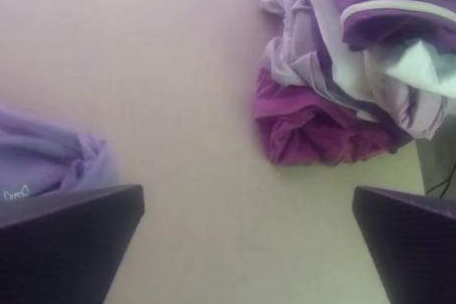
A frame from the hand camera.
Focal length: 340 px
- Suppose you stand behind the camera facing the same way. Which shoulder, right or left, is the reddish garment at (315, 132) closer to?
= right
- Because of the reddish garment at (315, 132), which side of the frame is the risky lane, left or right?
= right
